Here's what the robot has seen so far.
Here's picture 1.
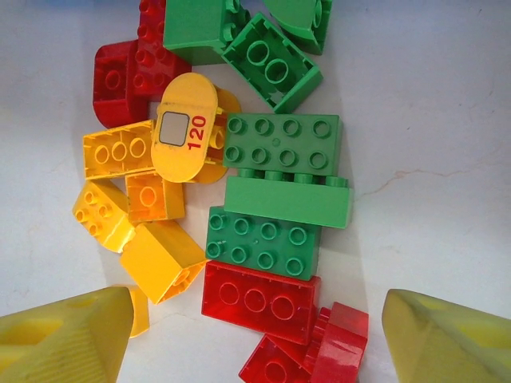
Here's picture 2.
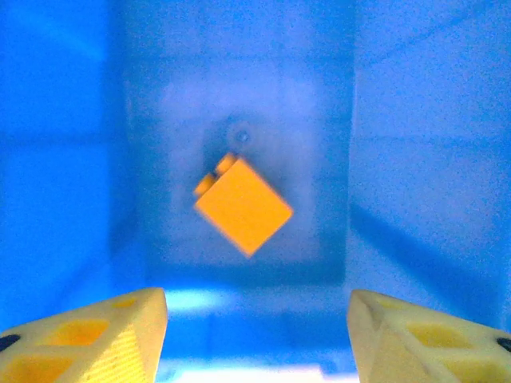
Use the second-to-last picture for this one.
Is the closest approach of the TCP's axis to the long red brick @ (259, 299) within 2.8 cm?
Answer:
no
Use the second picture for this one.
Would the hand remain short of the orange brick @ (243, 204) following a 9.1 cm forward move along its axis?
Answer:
no
